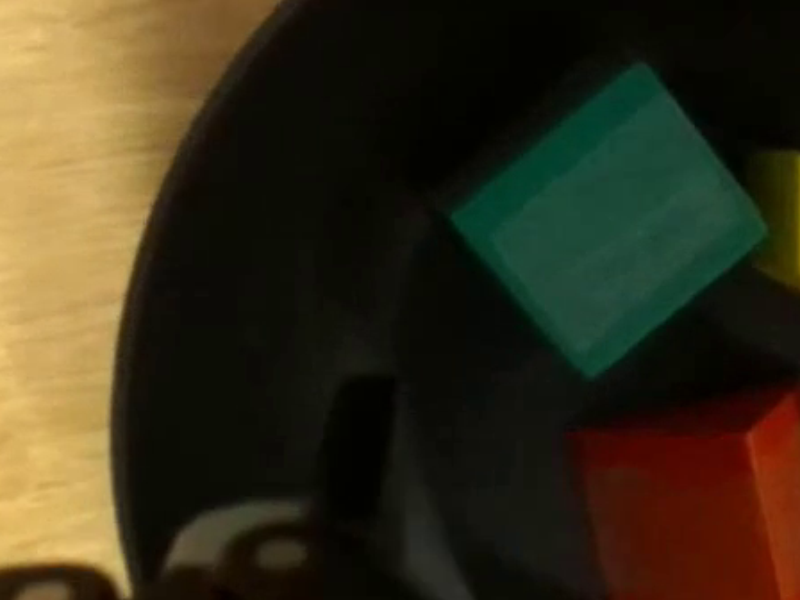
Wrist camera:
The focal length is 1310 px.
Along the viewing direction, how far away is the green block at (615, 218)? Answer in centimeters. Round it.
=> 21 centimeters.
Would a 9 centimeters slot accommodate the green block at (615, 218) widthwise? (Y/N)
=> Y
